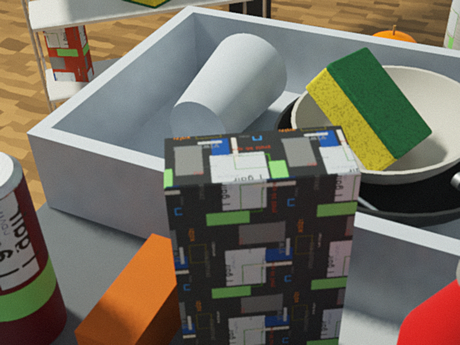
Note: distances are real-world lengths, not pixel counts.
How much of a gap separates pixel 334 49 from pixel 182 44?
0.16 meters

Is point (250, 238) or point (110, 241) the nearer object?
point (250, 238)

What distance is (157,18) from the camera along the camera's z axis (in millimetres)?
2250

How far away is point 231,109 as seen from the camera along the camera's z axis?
511 mm

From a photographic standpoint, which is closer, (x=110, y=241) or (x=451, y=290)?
(x=451, y=290)

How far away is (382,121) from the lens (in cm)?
45.8

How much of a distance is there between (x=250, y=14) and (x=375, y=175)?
1.34 metres

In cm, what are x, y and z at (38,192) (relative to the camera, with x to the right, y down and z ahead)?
(-46.7, 5.0, 146.8)

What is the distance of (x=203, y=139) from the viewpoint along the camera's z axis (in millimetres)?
289

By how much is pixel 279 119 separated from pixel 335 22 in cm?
176.6

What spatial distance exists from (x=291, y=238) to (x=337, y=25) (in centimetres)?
197.9

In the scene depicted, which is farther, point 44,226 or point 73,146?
point 44,226

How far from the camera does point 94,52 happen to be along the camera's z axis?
80.67 inches

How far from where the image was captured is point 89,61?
149.5cm

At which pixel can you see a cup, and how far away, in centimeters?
(231, 88), 51.8 centimeters

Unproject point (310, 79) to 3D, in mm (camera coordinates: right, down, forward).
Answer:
(83, -95, 616)

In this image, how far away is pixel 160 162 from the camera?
428 millimetres

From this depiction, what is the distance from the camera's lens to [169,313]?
0.39 m
